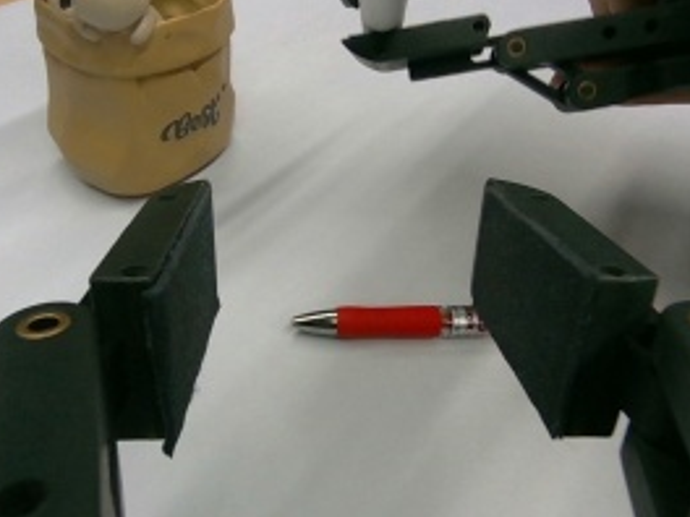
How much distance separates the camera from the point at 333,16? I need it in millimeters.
The camera is 391 millimeters from the point at 333,16.
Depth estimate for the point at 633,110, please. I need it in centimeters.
Close to 34.0 centimeters.
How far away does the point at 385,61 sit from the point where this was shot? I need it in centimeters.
16.5 centimeters or so.
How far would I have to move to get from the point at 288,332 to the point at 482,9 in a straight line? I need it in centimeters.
~32.1 centimeters
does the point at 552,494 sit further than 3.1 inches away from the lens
yes
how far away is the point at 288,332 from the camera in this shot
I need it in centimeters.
Depth: 21.2 centimeters.
